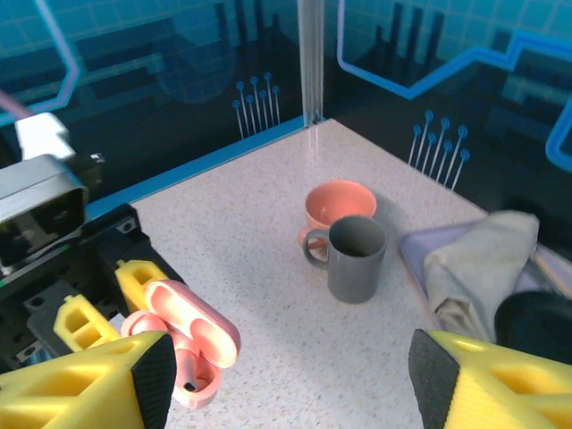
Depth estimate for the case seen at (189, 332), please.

Approx. 17.7 centimeters.

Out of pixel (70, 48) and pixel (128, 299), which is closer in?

Pixel (128, 299).

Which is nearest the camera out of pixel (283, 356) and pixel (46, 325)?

Pixel (46, 325).

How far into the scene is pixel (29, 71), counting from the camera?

Approx. 56.8 centimeters.

